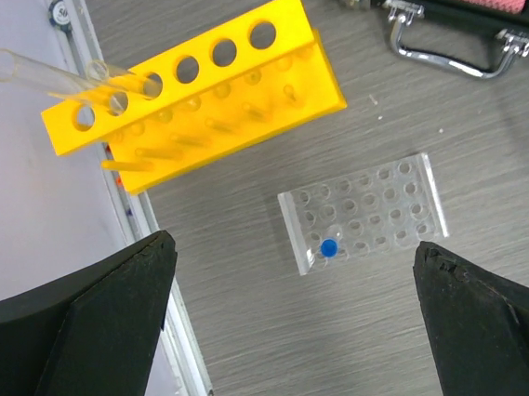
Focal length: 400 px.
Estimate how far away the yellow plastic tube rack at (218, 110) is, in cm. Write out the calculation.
True size ≈ 22.9 cm
Edges: (110, 145), (322, 47)
Apparent size = √((322 - 110)² + (145 - 47)²) = 234 px
Distance = focal length · true size / apparent size = 400 · 22.9 / 234 = 39.1 cm
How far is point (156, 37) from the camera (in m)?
0.401
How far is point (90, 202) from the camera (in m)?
0.428
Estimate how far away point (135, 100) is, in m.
0.312
